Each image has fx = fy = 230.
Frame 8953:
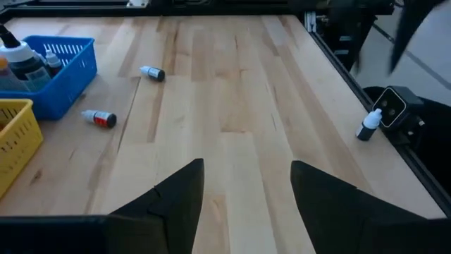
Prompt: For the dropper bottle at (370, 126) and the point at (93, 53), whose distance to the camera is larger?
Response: The point at (93, 53)

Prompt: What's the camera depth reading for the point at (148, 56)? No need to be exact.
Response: 45 cm

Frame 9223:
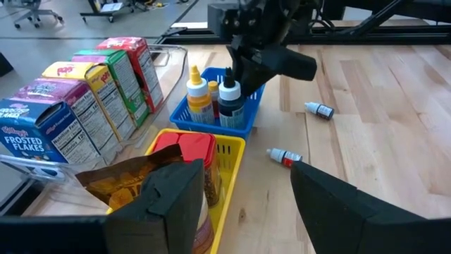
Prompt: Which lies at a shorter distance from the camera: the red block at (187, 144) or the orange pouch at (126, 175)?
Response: The orange pouch

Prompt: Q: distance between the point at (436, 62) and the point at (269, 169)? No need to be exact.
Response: 46 cm

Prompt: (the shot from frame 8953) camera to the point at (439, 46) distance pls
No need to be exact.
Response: 220 cm

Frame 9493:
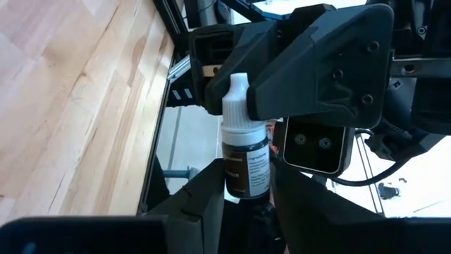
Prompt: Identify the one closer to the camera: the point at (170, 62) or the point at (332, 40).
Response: The point at (332, 40)

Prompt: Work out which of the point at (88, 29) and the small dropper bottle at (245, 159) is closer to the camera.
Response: The small dropper bottle at (245, 159)

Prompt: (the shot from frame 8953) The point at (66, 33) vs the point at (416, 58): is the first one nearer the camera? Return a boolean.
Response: True

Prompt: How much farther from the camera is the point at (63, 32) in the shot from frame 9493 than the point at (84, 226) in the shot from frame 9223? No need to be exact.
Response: 22 cm

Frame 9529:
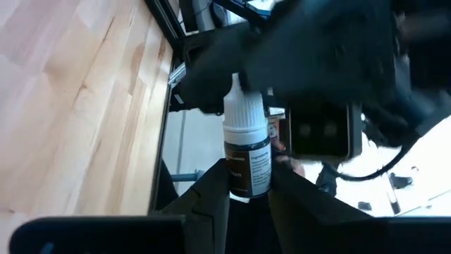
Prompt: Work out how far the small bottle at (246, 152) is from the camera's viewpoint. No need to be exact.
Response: 8 cm

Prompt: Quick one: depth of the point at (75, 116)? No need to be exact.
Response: 27 cm

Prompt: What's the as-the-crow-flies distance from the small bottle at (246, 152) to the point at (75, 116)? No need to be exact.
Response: 26 cm

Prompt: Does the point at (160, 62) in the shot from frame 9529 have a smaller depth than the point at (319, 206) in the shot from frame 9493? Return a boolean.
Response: False

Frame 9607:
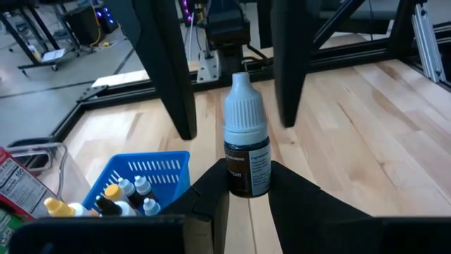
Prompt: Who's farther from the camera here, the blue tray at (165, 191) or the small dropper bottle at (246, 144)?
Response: The blue tray

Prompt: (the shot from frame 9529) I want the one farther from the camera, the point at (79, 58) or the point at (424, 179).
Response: The point at (424, 179)

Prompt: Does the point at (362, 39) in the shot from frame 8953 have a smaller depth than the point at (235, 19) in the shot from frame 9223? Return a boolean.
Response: False

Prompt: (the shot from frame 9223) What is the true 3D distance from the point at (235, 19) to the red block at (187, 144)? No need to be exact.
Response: 15 cm

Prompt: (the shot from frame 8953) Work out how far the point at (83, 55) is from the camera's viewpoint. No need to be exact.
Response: 35 cm

